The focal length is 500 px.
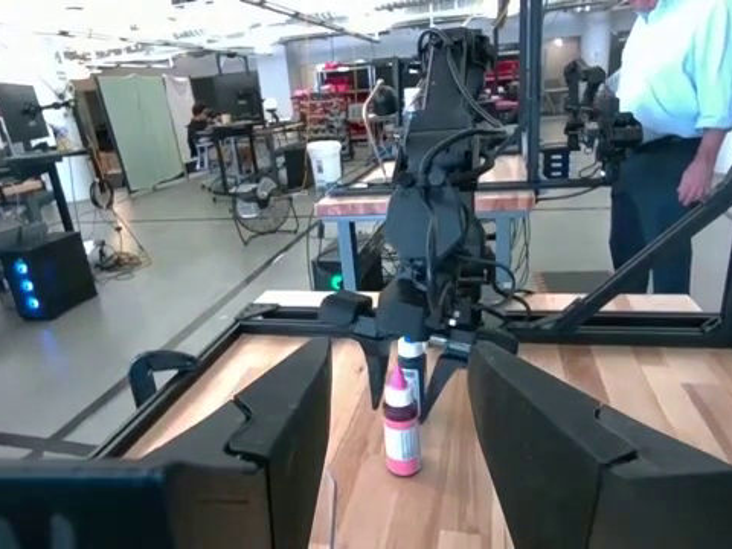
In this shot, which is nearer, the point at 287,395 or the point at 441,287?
the point at 287,395

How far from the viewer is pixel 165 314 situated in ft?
10.812

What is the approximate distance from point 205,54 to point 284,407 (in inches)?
222.38

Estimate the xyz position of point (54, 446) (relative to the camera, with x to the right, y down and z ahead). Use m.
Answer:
(-1.300, 0.715, 2.029)

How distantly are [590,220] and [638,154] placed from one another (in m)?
2.705

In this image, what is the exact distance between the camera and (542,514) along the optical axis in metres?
0.074

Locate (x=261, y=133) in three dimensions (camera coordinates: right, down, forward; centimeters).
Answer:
(-108.9, -146.9, 515.4)

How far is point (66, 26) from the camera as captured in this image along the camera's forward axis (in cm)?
460.3

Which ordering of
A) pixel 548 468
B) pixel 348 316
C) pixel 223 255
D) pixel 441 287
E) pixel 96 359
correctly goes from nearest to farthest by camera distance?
pixel 548 468, pixel 441 287, pixel 348 316, pixel 96 359, pixel 223 255

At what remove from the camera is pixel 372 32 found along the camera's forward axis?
4.937 metres

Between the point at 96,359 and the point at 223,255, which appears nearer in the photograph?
the point at 96,359

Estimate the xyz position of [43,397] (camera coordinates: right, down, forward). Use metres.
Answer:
(-1.598, 0.608, 2.414)

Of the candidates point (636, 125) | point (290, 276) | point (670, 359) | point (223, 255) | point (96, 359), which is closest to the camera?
point (670, 359)

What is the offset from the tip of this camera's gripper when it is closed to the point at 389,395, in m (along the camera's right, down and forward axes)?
(0.013, 0.099, 0.377)

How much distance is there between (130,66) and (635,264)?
5.459 metres

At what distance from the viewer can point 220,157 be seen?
514.7 centimetres

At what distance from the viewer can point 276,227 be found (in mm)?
5027

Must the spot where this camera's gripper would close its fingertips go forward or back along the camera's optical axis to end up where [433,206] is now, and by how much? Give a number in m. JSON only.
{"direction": "forward", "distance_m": 0.298}

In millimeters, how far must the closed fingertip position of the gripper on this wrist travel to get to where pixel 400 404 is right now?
387

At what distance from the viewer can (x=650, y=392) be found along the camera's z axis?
23.86 inches

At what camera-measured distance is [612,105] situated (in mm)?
1709

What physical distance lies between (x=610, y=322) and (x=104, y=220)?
17.588ft

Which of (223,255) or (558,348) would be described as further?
(223,255)

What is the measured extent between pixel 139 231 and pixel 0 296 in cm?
167.2

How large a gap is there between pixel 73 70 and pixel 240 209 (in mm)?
2058

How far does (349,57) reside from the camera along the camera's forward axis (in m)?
5.096

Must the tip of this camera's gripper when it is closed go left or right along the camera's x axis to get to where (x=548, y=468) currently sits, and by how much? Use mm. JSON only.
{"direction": "right", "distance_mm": 17}
